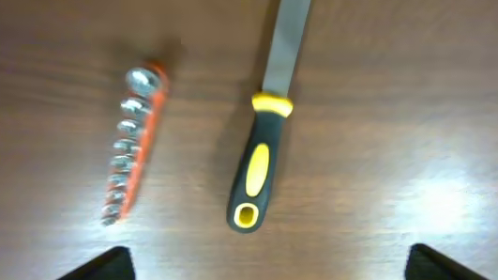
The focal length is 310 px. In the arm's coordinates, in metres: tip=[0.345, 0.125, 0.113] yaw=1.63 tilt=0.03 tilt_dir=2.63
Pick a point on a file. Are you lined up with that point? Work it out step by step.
File: at (263, 163)
Where the gripper would land: (267, 135)
Error right in the picture ≈ -0.003 m
Error up in the picture ≈ -0.018 m
Picture right, in the arm's axes = (cos(yaw), sin(yaw)) = (cos(1.63), sin(1.63)) = (-0.059, 0.998)
Picture up, in the arm's axes = (-sin(yaw), cos(yaw)) = (-0.998, -0.059)
Move = error right · picture right + error up · picture up = -0.003 · (-0.059, 0.998) + (-0.018) · (-0.998, -0.059) = (0.018, -0.002) m
Goal = tip + move = (0.345, 0.125) + (0.018, -0.002) = (0.363, 0.123) m
Length of the move = √(0.018² + (-0.002)²) = 0.018 m
Lined up (within 0.02 m)? 0.018 < 0.02, so yes
